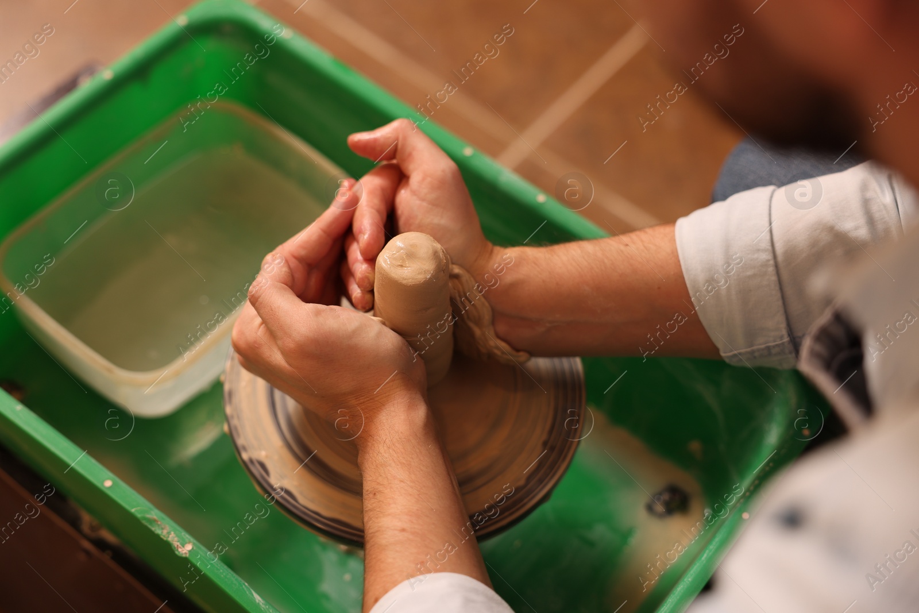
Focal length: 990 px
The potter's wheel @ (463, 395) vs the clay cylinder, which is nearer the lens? Looks like the clay cylinder.
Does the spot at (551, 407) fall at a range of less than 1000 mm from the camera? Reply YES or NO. YES
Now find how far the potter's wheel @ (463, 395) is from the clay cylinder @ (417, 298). About 140 mm, straight-line.
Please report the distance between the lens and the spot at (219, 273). Roughly 958 mm.
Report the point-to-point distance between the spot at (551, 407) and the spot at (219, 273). Roughly 383 mm in a straight line.
